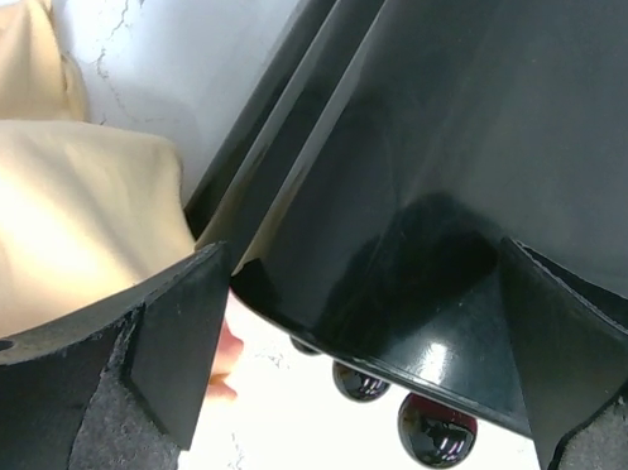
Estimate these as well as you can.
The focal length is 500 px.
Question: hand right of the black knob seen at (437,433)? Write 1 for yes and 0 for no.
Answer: 0

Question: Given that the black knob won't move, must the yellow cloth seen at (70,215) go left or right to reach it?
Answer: right

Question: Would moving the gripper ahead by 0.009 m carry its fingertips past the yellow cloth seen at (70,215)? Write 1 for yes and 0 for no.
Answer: 0

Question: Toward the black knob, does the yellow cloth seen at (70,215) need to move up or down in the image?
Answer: down

